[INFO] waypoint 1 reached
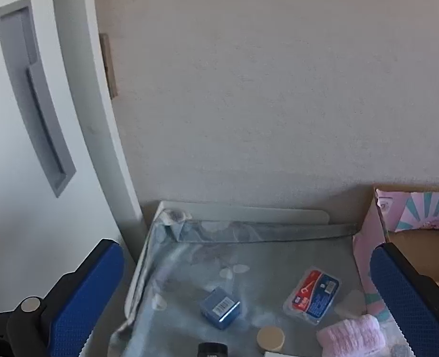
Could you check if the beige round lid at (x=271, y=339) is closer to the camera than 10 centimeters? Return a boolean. False
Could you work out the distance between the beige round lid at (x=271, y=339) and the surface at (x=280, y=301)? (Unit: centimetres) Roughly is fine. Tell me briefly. 7 centimeters
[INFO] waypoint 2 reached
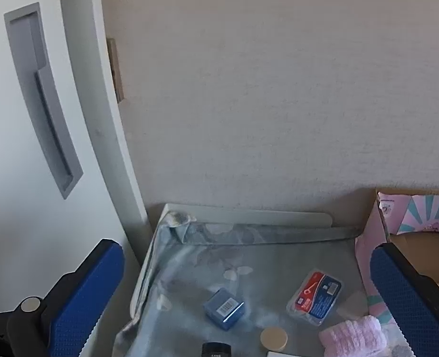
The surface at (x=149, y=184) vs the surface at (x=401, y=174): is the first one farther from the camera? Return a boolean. True
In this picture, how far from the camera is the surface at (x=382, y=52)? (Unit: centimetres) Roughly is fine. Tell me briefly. Approximately 30 centimeters.
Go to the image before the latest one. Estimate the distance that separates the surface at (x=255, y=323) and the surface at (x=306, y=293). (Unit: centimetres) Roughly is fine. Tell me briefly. approx 9 centimeters
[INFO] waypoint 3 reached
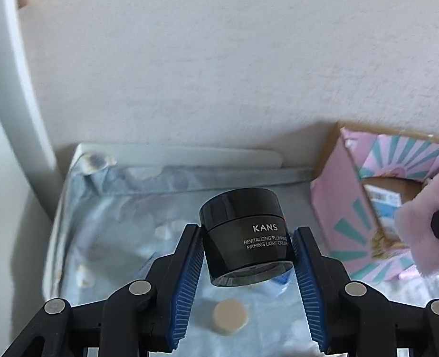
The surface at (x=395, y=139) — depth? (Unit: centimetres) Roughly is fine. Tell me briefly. It's roughly 36 centimeters from the lens.
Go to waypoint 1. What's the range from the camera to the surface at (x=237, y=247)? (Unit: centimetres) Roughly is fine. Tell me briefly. I'd estimate 50 centimeters.
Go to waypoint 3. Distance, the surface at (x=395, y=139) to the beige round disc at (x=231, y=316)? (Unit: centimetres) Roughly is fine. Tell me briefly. I'd say 32 centimeters.
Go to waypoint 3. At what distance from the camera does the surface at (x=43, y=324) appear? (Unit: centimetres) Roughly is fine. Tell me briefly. About 6 centimeters.
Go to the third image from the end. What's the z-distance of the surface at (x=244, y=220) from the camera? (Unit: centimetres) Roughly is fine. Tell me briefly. The surface at (x=244, y=220) sits about 52 centimeters away.
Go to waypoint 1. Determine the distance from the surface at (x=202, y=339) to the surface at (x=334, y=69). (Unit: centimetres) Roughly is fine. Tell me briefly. approx 41 centimeters
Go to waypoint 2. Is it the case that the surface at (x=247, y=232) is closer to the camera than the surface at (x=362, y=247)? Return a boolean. False
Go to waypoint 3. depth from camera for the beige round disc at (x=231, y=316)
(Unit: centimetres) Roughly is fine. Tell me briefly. Roughly 26 centimeters from the viewpoint.
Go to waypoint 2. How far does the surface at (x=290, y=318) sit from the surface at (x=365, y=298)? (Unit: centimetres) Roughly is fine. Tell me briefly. They're about 12 centimeters apart.
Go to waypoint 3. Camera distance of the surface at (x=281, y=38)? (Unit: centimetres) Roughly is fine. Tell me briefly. It's about 27 centimeters away.
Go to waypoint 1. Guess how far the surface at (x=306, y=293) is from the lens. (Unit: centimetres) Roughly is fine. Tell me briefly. Looks like 41 centimeters.
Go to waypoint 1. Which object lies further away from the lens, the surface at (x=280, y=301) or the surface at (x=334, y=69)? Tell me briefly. The farther one is the surface at (x=280, y=301).
